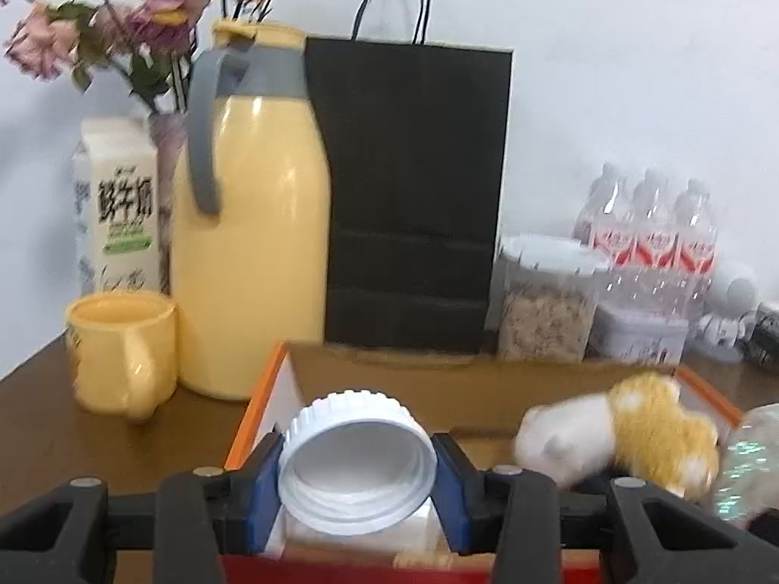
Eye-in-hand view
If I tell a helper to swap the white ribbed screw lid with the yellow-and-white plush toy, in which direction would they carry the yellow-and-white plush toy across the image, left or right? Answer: left
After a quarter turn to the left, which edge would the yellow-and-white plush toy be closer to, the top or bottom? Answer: top
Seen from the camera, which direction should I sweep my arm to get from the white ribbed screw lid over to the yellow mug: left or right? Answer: left
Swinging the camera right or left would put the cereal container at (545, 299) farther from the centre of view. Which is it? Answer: left
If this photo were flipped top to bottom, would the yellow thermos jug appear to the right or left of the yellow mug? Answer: right
